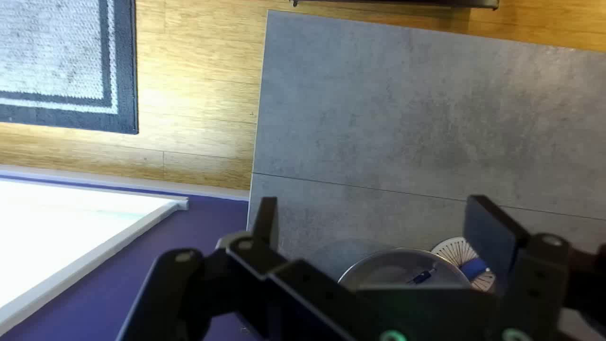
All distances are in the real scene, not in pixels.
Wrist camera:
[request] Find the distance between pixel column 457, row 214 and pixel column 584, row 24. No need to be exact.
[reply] 35 in
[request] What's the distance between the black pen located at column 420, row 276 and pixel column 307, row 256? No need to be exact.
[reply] 7 in
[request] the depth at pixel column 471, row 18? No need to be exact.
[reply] 39 in
